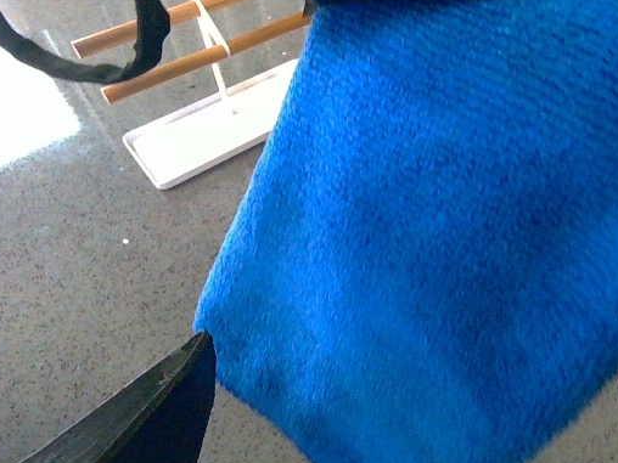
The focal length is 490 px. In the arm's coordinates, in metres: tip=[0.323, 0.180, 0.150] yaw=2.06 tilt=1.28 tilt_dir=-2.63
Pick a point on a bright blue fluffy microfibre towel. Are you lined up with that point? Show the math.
Bright blue fluffy microfibre towel: pixel (504, 190)
Going straight down, the gripper lands at: (408, 347)
Gap right in the image: about 0.015 m
Gap up in the image: about 0.008 m
Image right, in the arm's axes = (cos(yaw), sin(yaw)) = (cos(2.06), sin(2.06)) = (-0.470, 0.883)
Image up, in the arm's axes = (-sin(yaw), cos(yaw)) = (-0.883, -0.470)
Move = gap right * image right + gap up * image up = 0.015 * (-0.470, 0.883) + 0.008 * (-0.883, -0.470) = (-0.014, 0.009) m
Goal = tip + move = (0.323, 0.180) + (-0.014, 0.009) = (0.309, 0.189) m
Length of the move = sqrt((-0.014)^2 + 0.009^2) = 0.017 m
Lined up (within 0.02 m)? 0.017 < 0.02, so yes
